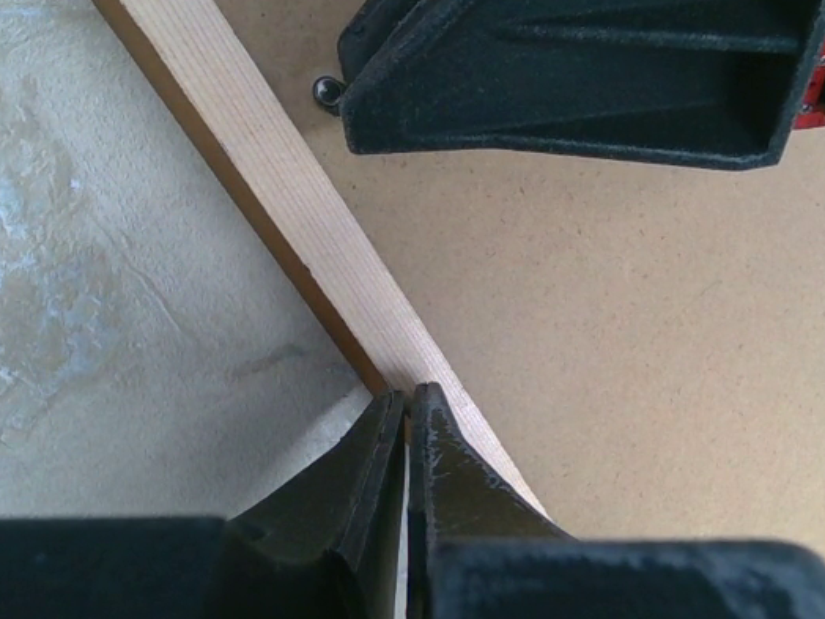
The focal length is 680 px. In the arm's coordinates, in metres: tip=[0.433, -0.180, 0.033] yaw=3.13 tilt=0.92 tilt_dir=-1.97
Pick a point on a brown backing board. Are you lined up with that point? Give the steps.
Brown backing board: pixel (817, 429)
Spot straight below the gripper: (377, 387)
Gap right in the image ≈ 0.172 m
Gap up in the image ≈ -0.027 m
Image right, in the arm's axes = (cos(yaw), sin(yaw)) = (cos(3.13), sin(3.13)) = (-1.000, 0.012)
Image up, in the arm's axes = (-sin(yaw), cos(yaw)) = (-0.012, -1.000)
Move = gap right · image right + gap up · image up = 0.172 · (-1.000, 0.012) + (-0.027) · (-0.012, -1.000) = (-0.172, 0.029) m
New position = tip + move = (0.433, -0.180) + (-0.172, 0.029) = (0.261, -0.151) m
Distance to move = √((-0.172)² + 0.029²) = 0.174 m
Lined up (within 0.02 m)? 0.174 ≥ 0.02, so no
